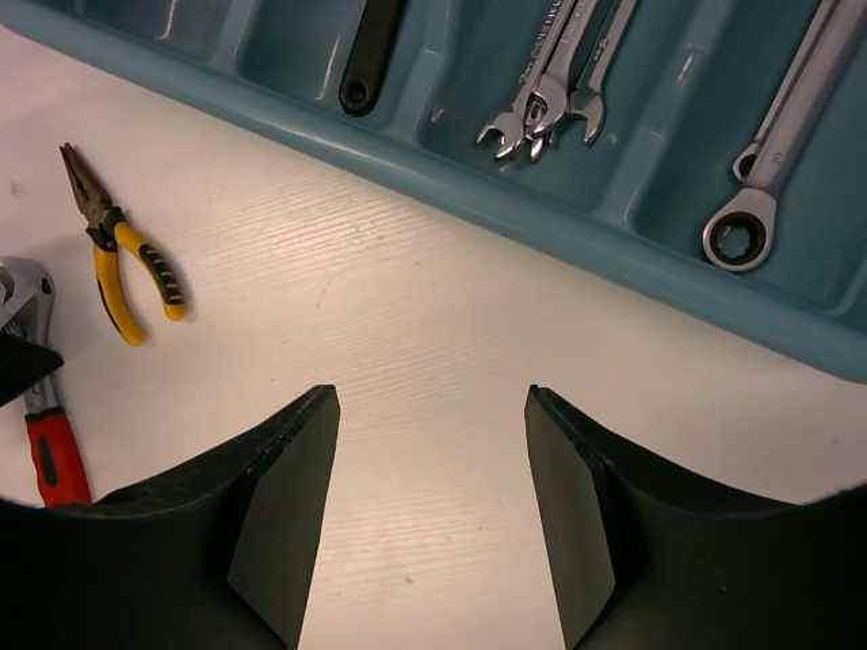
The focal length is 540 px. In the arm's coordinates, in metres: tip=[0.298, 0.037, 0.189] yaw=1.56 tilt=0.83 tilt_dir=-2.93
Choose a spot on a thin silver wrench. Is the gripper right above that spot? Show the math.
Thin silver wrench: pixel (751, 213)
Where the gripper would land: (503, 339)
Gap right in the picture ≈ 0.132 m
Gap up in the picture ≈ 0.071 m
Picture right, in the arm's axes = (cos(yaw), sin(yaw)) = (cos(1.56), sin(1.56)) = (0.011, 1.000)
Picture up, in the arm's axes = (-sin(yaw), cos(yaw)) = (-1.000, 0.011)
Move = gap right × picture right + gap up × picture up = 0.132 × (0.011, 1.000) + 0.071 × (-1.000, 0.011) = (-0.070, 0.133) m
Target = tip + move = (0.298, 0.037) + (-0.070, 0.133) = (0.228, 0.170) m
Length of the move = √((-0.070)² + 0.133²) = 0.150 m
Lined up (within 0.02 m)? 0.150 ≥ 0.02, so no
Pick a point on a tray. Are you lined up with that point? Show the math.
Tray: pixel (621, 206)
Where the gripper would land: (503, 339)
Gap right in the picture ≈ 0.063 m
Gap up in the picture ≈ 0.072 m
Picture right, in the arm's axes = (cos(yaw), sin(yaw)) = (cos(1.56), sin(1.56)) = (0.011, 1.000)
Picture up, in the arm's axes = (-sin(yaw), cos(yaw)) = (-1.000, 0.011)
Move = gap right × picture right + gap up × picture up = 0.063 × (0.011, 1.000) + 0.072 × (-1.000, 0.011) = (-0.071, 0.064) m
Target = tip + move = (0.298, 0.037) + (-0.071, 0.064) = (0.227, 0.101) m
Length of the move = √((-0.071)² + 0.064²) = 0.096 m
Lined up (within 0.02 m)? 0.096 ≥ 0.02, so no
